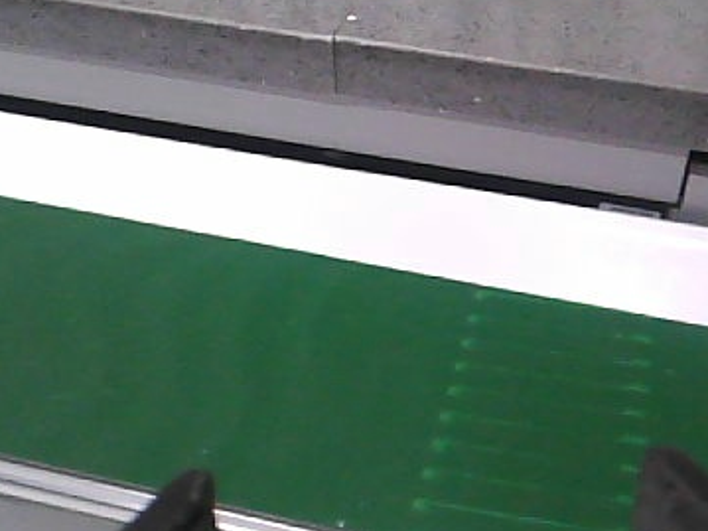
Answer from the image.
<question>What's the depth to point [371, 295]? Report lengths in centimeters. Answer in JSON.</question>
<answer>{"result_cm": 44}</answer>
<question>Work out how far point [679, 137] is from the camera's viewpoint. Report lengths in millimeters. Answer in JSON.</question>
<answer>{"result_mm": 555}</answer>
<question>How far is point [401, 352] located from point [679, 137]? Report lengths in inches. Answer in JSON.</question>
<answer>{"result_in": 10}</answer>
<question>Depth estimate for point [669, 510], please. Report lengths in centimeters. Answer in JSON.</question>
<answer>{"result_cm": 10}</answer>
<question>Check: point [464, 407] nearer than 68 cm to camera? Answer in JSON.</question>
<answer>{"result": true}</answer>
